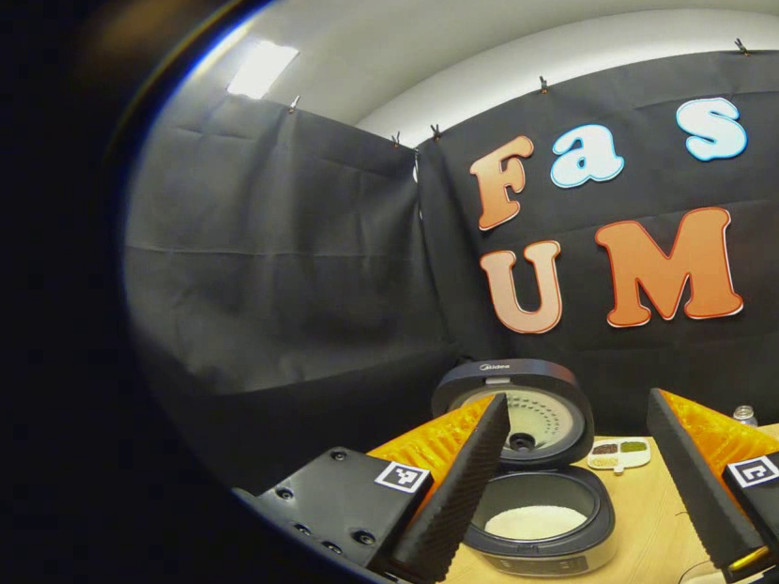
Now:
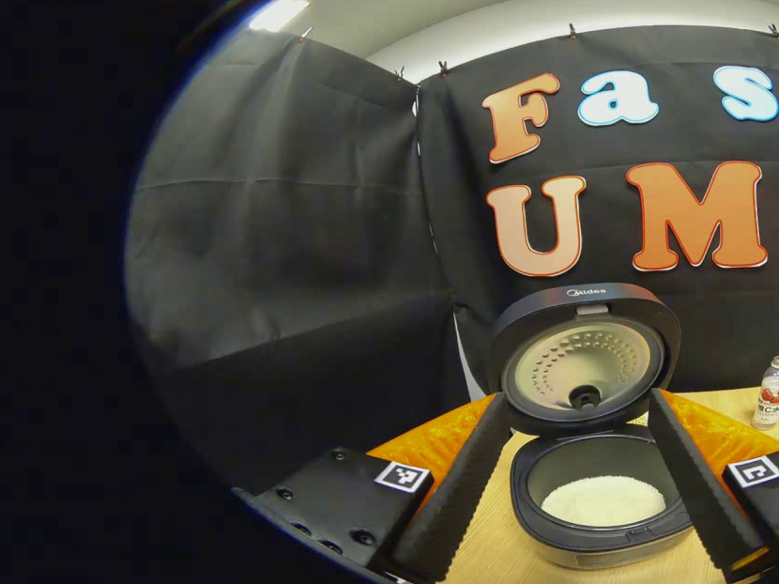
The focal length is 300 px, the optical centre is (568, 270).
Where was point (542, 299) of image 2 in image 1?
[464, 370]
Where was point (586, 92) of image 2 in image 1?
[557, 152]
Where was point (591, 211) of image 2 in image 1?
[568, 273]
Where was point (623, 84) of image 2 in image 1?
[590, 139]
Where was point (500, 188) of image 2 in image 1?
[490, 253]
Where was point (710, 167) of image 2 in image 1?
[677, 219]
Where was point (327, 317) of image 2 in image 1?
[343, 368]
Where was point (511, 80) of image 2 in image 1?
[493, 143]
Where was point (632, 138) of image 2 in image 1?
[601, 197]
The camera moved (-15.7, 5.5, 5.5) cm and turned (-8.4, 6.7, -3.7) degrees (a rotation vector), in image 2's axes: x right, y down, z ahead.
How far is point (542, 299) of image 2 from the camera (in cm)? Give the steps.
Same point in image 1: (464, 370)
Lens distortion: too large to triangulate
Depth by eye ≈ 29.0 cm
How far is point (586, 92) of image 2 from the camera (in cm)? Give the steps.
Same point in image 1: (557, 152)
Lens distortion: too large to triangulate
Depth by eye ≈ 75.7 cm
